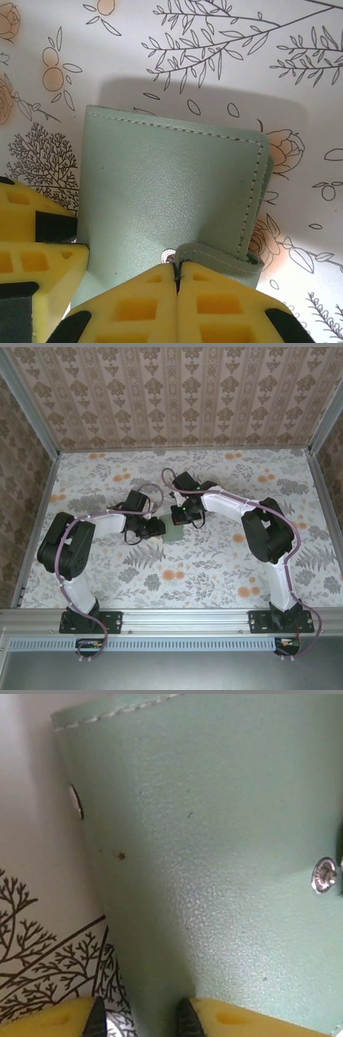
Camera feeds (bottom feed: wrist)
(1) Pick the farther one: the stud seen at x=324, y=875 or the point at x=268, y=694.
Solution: the stud seen at x=324, y=875
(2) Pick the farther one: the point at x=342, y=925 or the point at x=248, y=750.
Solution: the point at x=342, y=925
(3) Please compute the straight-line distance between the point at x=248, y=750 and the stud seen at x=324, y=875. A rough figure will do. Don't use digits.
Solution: four centimetres
